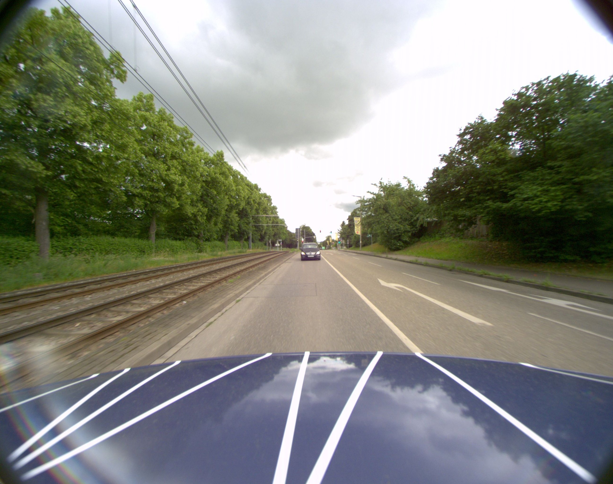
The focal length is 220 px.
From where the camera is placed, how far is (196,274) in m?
11.8

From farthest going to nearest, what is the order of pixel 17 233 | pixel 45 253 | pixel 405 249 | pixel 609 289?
pixel 405 249 > pixel 17 233 > pixel 45 253 > pixel 609 289

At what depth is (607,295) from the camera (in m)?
6.12

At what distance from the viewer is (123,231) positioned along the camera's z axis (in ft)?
66.1

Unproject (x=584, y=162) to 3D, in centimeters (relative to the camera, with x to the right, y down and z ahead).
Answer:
(917, -272, 712)

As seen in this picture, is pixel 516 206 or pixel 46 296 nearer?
pixel 46 296

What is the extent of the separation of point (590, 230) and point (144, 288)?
18434mm

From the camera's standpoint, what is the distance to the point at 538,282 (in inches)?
314

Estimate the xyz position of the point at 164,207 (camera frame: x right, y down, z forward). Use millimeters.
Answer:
(-11811, -3010, 17753)

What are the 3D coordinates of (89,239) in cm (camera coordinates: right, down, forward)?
(-1397, -29, 1379)

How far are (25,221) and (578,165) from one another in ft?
81.1

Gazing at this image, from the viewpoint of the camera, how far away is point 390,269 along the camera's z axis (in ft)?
41.6

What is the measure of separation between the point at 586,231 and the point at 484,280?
4888mm

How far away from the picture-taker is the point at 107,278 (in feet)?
34.1

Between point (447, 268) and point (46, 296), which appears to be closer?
point (46, 296)

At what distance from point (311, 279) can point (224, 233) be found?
27371 millimetres

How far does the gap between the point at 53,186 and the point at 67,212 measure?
2.67m

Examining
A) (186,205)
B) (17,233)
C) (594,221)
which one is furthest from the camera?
(186,205)

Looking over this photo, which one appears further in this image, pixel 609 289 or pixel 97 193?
pixel 97 193

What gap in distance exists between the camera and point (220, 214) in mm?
27632

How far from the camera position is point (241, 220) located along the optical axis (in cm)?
4254

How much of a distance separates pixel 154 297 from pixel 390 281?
849 cm

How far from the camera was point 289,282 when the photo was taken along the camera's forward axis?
9.28 meters
